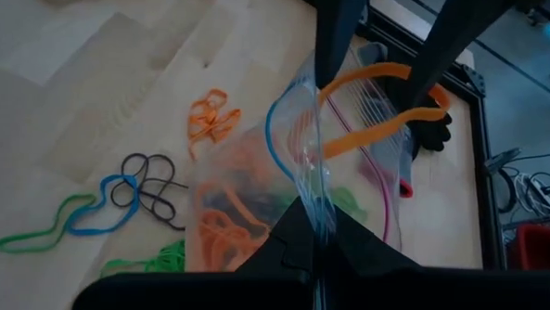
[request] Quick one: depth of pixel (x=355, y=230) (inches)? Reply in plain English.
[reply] Measured from the camera, pixel (x=355, y=230) is 2.9 inches away.
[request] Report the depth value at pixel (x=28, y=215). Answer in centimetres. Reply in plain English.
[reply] The range from the camera to pixel (x=28, y=215) is 25.4 centimetres.
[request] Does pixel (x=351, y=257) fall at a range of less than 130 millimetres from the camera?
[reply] Yep
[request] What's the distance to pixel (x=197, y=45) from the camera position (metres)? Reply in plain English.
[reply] From the lens, pixel (x=197, y=45) is about 0.403 metres away.
